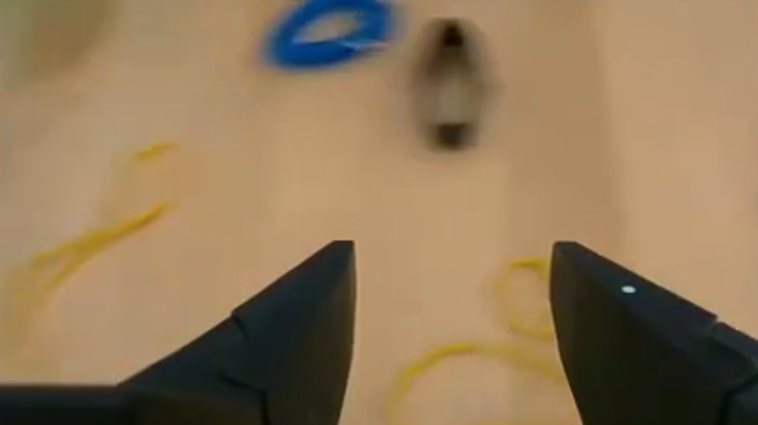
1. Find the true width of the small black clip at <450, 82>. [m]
0.029 m
